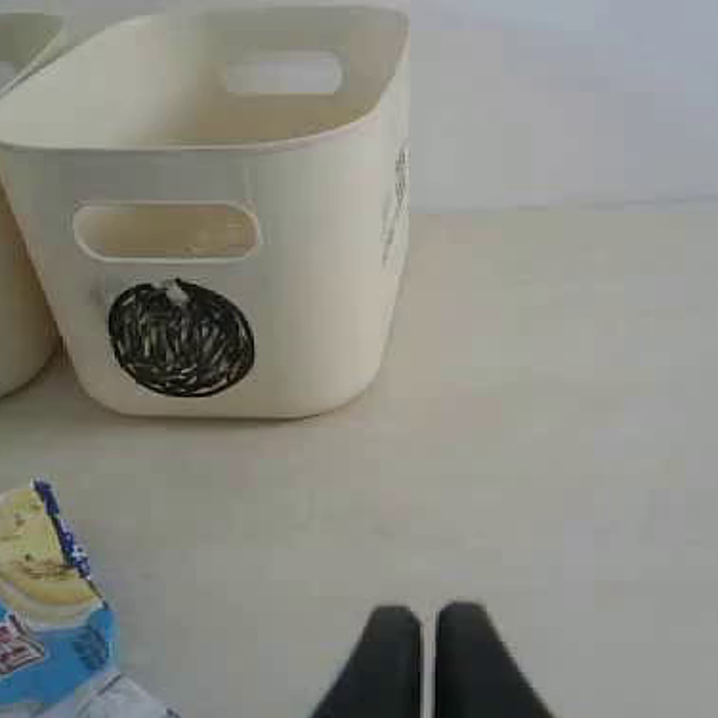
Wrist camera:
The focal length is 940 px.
1. Distance, please: fingertips to the circle-marked bin seen at (201, 163). Use centimeters.
roughly 30.4 cm
